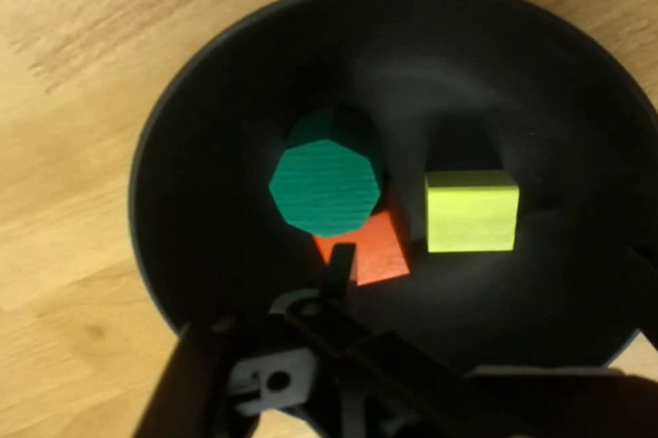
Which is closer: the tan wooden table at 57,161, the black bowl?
The black bowl

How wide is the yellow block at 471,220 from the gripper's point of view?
Approximately 3 cm

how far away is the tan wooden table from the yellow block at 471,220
Approximately 18 cm

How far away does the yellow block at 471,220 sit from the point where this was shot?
Approximately 19 cm

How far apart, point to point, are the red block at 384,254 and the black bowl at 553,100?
Approximately 9 cm

